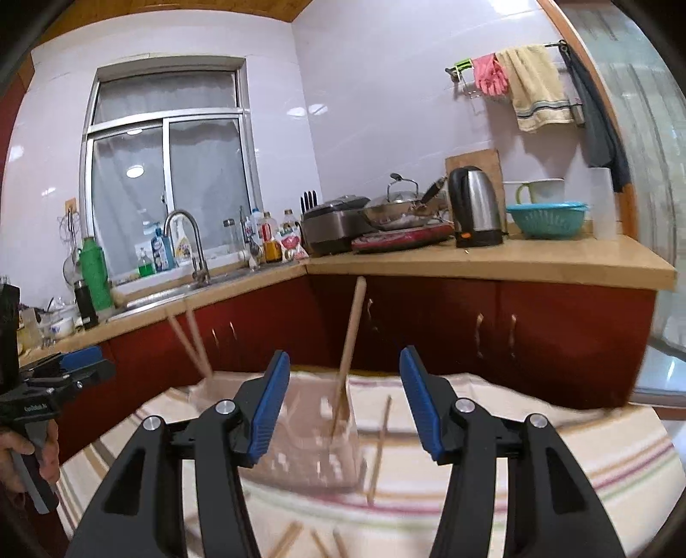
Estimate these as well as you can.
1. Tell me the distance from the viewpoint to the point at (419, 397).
8.8 centimeters
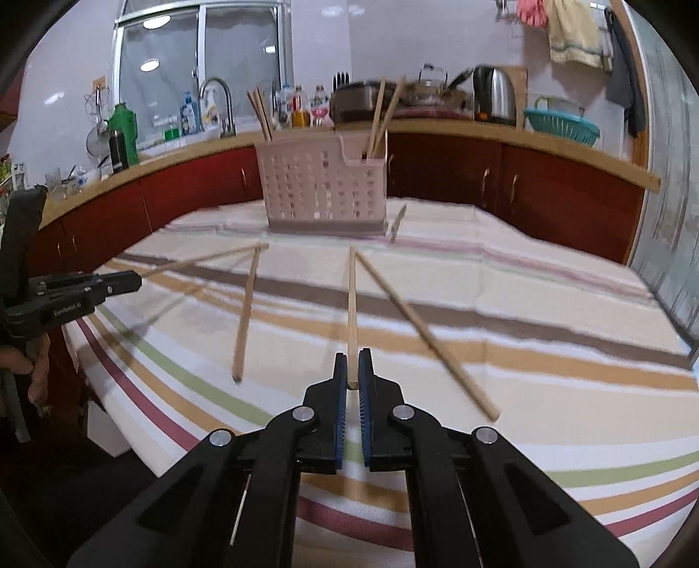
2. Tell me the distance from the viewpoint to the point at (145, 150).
89.3 centimeters
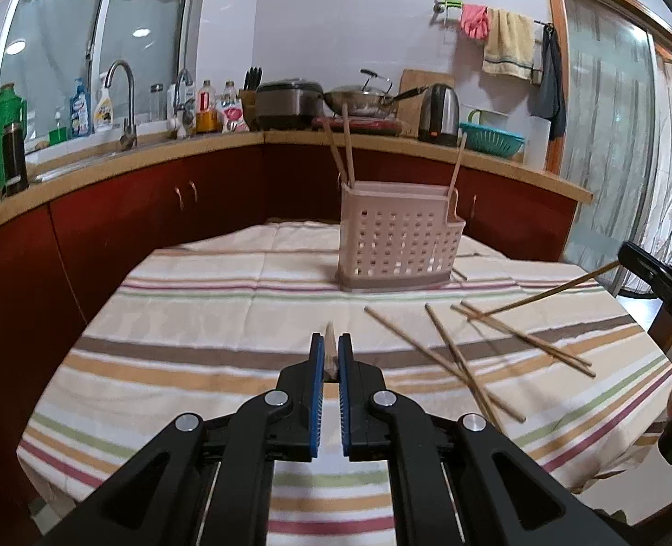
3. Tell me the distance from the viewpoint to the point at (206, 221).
82.0 centimeters
